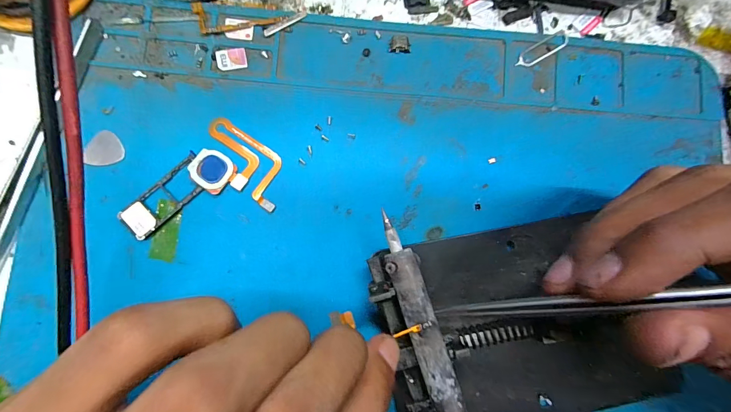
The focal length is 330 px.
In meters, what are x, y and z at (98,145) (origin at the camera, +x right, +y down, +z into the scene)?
(-0.109, -0.025, 0.136)

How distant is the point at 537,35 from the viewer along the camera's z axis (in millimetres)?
154

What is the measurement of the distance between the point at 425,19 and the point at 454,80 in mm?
32

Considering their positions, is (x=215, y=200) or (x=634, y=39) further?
(x=634, y=39)

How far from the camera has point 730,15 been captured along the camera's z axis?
0.16m

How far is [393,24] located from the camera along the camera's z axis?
15.2 cm

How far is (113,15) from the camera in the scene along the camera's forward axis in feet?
0.47

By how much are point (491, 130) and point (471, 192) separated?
3.0cm

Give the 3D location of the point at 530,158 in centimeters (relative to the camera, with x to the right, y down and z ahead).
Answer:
(7.3, -2.1, 14.9)

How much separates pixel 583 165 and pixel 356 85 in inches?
4.19

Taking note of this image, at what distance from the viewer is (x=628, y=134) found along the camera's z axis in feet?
0.49

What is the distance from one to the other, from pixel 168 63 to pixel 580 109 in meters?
0.18

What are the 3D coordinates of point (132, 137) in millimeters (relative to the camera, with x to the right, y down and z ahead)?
(-97, -28, 139)

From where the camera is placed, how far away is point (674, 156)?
149 millimetres

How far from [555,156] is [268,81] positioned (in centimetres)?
13.1

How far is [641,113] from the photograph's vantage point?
0.15 metres

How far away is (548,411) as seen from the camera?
5.34 inches

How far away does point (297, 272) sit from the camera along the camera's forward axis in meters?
0.14

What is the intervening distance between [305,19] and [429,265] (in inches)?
4.74
